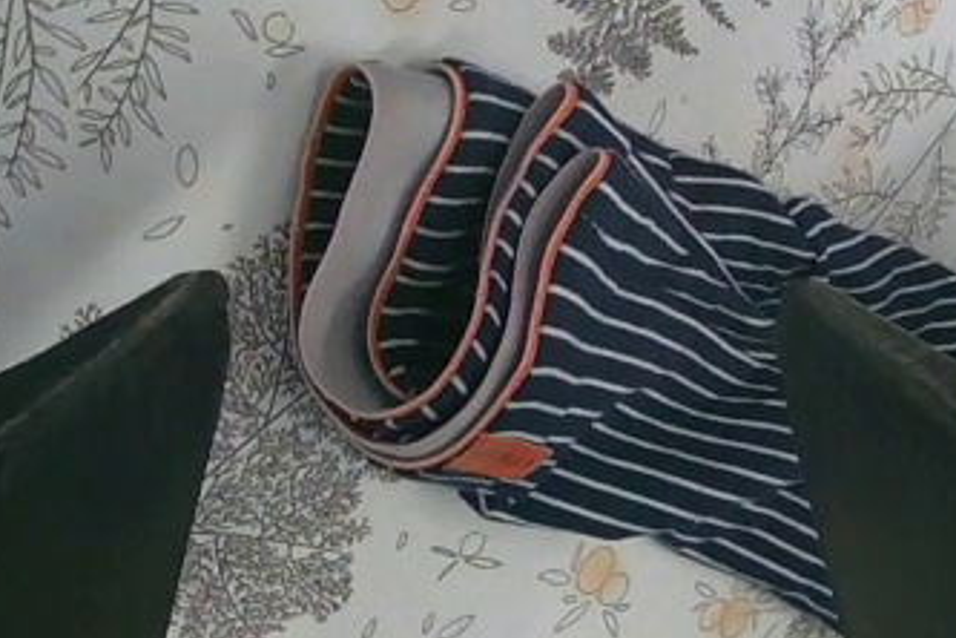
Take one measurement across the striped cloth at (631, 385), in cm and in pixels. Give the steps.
Real size ≈ 9.0 cm
Opposite edges: (563, 526), (737, 169)
Size in pixels = √((737 − 563)² + (526 − 169)²) = 397 px
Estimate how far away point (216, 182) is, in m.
0.209
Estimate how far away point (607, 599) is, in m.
0.289
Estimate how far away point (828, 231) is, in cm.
28.2
